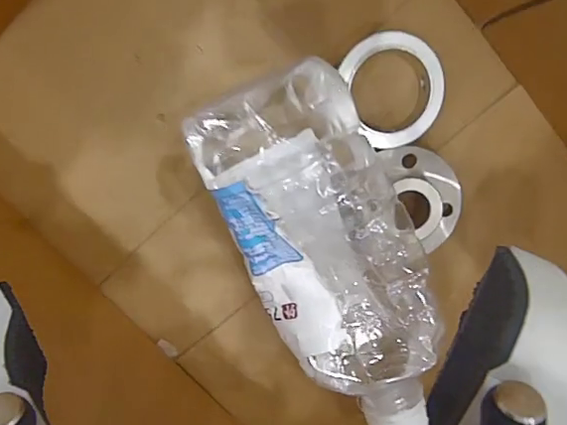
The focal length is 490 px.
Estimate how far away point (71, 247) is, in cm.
25.0
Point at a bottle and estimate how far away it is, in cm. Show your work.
Location: (316, 217)
Endpoints: (260, 297), (412, 224)
Apparent size = √((412 - 260)² + (297 - 224)²) = 169 px
Actual size ≈ 7.3 cm
Depth = focal length × actual size / apparent size = 490 × 7.3 / 169 = 21.2 cm
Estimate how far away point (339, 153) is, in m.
0.200
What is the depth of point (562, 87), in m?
0.194
